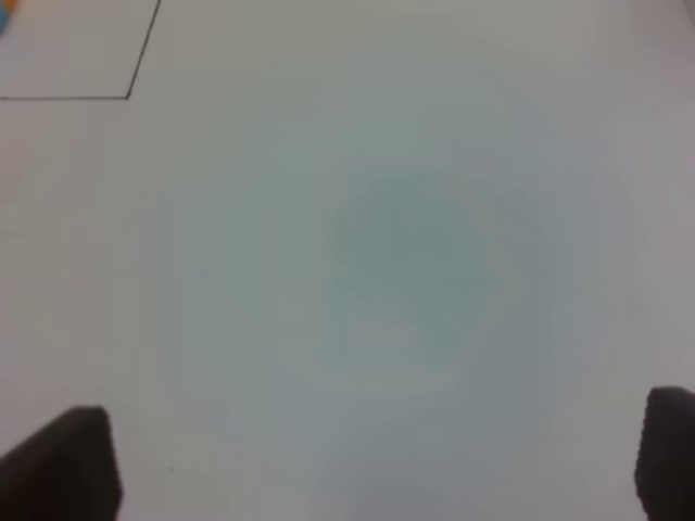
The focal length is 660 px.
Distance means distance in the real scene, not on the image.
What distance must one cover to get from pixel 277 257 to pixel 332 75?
0.20 metres

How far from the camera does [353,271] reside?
428 millimetres

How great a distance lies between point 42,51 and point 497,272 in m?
0.41

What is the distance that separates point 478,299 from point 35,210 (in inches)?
11.85

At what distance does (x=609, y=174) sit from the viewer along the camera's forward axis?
488 millimetres

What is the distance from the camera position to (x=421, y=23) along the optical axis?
0.60 meters

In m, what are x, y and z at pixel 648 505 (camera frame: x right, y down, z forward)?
(0.052, 0.043, 0.117)

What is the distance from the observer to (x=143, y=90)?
530 millimetres

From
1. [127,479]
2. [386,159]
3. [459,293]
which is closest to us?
[127,479]

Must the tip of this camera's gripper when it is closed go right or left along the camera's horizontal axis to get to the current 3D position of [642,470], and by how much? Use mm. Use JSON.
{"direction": "right", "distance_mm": 50}

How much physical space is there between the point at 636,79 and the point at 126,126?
413 mm

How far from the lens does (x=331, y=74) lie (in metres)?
0.55

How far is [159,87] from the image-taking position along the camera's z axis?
0.53 m

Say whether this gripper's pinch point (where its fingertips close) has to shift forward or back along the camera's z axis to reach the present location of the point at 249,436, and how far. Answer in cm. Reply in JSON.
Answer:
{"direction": "forward", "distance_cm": 23.8}

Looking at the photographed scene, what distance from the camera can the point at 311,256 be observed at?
0.43 metres

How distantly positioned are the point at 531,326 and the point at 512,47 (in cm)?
28.7

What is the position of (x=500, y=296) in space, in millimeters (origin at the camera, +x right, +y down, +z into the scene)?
(95, 22, 419)

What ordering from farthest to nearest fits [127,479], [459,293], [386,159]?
[386,159]
[459,293]
[127,479]

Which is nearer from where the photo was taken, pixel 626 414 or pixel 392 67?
pixel 626 414

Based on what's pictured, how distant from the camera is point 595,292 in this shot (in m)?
0.42

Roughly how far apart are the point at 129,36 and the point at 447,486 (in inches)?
17.82

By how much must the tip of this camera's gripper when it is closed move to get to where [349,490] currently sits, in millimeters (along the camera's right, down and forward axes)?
(-3, 88, 222)

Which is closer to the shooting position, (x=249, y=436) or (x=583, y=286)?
(x=249, y=436)

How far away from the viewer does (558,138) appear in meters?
0.51

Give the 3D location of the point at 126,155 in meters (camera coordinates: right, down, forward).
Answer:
(-0.163, -0.077, 0.486)

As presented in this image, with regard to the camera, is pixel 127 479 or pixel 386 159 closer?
pixel 127 479

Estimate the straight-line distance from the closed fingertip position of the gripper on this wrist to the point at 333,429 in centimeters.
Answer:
25.0
